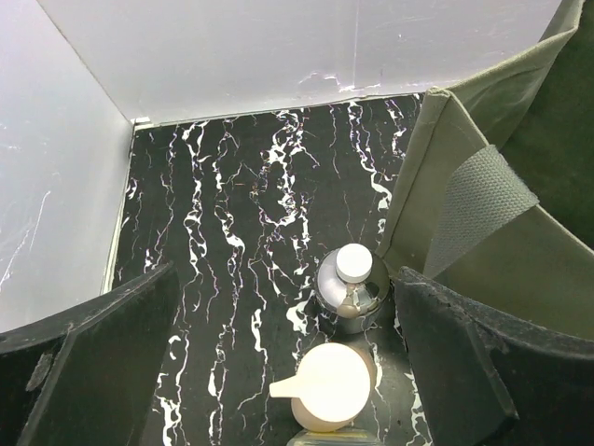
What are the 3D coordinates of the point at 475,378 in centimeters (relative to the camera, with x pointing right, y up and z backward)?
(4.0, -3.5, -8.2)

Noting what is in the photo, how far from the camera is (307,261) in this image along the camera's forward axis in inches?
19.43

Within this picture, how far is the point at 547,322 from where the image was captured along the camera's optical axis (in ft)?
0.79

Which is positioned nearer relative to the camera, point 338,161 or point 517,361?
point 517,361

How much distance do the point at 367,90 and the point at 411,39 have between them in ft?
0.33

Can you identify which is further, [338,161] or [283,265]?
[338,161]

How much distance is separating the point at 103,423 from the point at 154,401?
400 mm

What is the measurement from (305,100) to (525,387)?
1.964 ft

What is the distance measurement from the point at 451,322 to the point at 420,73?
0.59m

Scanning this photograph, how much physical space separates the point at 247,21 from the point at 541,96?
371mm

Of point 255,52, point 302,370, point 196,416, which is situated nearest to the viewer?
point 302,370

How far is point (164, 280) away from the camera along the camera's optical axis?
0.13 meters

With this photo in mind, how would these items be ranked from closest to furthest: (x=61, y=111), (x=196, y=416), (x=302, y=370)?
(x=302, y=370) < (x=196, y=416) < (x=61, y=111)

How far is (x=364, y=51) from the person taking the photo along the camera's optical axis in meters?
0.56

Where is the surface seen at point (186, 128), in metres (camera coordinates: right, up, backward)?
(-0.188, 0.161, -0.620)

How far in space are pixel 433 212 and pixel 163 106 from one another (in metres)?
0.49

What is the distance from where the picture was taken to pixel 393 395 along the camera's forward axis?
0.41 metres

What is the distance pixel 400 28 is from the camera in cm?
52.7

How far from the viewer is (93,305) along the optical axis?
97 mm

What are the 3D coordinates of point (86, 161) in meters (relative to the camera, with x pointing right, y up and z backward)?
(-0.304, 0.088, -0.519)

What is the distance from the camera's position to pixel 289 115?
61.0cm

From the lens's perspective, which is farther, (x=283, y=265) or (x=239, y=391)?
(x=283, y=265)

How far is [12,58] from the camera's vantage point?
40.4 centimetres
